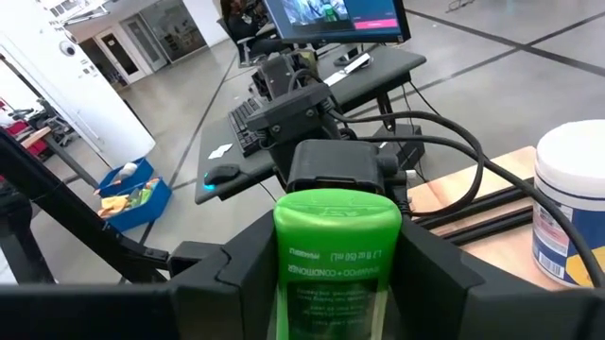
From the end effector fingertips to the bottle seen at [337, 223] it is 1.2 in.
